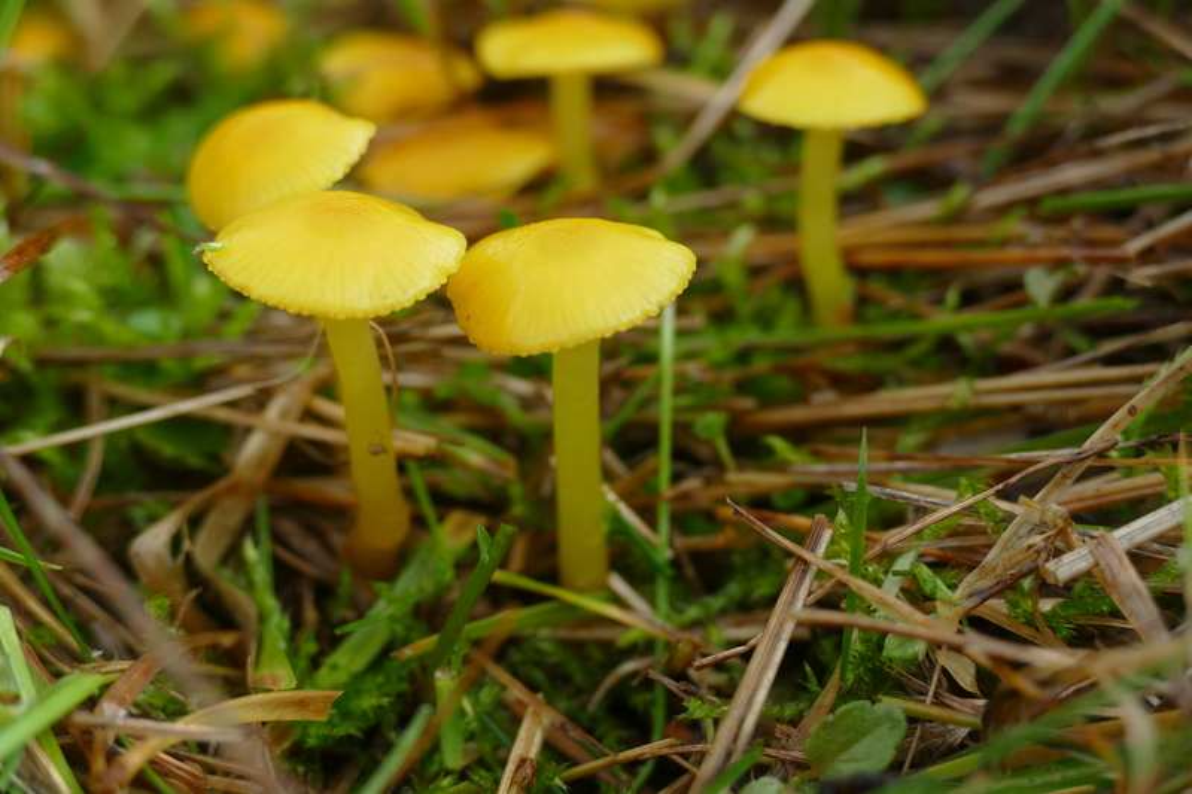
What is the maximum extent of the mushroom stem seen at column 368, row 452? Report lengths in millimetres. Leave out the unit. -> 34
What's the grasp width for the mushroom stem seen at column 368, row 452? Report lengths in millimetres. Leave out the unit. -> 5
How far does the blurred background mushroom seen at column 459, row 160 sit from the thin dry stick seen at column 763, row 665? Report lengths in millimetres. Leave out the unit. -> 123
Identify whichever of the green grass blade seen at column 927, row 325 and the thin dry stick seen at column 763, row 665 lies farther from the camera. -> green grass blade
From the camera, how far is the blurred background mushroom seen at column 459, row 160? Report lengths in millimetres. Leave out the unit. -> 208
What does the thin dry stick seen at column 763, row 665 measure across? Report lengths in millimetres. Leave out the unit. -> 3
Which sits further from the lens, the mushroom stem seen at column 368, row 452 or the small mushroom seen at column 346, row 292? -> mushroom stem
